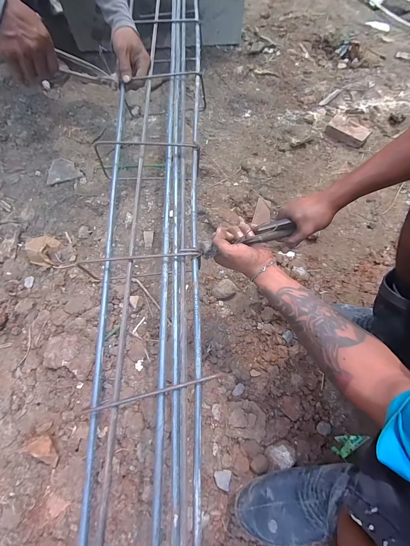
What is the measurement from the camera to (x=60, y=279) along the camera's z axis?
0.642 m

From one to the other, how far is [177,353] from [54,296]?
43.0cm

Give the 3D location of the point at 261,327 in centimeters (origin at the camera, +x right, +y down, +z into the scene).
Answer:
(12.9, 12.3, 58.0)

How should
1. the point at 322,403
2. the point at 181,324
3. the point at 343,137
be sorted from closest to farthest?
the point at 181,324, the point at 322,403, the point at 343,137

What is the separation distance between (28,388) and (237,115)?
0.956 meters

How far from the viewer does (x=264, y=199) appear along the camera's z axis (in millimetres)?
706

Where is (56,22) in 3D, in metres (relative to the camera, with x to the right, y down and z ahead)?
(-0.585, -0.986, 1.010)

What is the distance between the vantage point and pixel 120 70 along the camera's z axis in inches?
22.88

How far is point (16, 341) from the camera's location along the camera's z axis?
0.590 meters

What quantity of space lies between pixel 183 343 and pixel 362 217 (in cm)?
60.9

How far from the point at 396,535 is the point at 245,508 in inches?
13.71

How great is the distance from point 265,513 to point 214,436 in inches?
5.45

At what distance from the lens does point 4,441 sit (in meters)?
0.492

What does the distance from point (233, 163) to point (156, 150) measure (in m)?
0.244

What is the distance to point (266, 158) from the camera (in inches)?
30.19

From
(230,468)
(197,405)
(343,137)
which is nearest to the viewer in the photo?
(197,405)

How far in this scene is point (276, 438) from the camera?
501mm

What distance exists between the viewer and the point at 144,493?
0.471 metres

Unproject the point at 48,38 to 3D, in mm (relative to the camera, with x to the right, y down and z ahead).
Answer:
(-285, -429, 469)

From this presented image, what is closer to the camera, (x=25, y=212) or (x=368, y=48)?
(x=25, y=212)

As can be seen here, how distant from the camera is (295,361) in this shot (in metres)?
0.556

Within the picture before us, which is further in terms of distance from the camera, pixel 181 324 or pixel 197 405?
pixel 181 324
